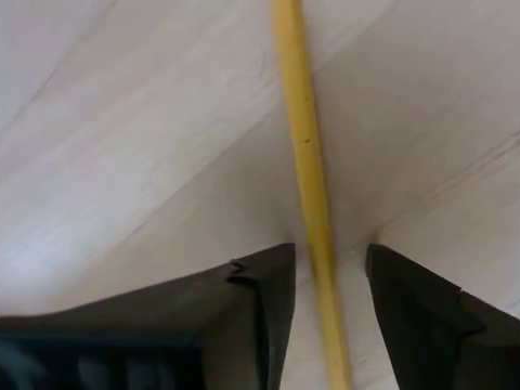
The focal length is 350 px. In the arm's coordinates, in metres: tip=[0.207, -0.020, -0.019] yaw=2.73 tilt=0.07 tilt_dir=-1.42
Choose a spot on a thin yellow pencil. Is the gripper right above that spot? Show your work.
Thin yellow pencil: pixel (304, 141)
Where the gripper would land: (323, 259)
Gap right in the picture: about -0.007 m
Gap up in the picture: about 0.038 m
Picture right, in the arm's axes = (cos(yaw), sin(yaw)) = (cos(2.73), sin(2.73)) = (-0.916, 0.400)
Picture up, in the arm's axes = (-sin(yaw), cos(yaw)) = (-0.400, -0.916)
Move = gap right * picture right + gap up * picture up = -0.007 * (-0.916, 0.400) + 0.038 * (-0.400, -0.916) = (-0.009, -0.038) m
Target = tip + move = (0.207, -0.020) + (-0.009, -0.038) = (0.198, -0.058) m
Distance to move = sqrt((-0.009)^2 + (-0.038)^2) = 0.039 m
Lined up (within 0.02 m)? 0.039 >= 0.02, so no
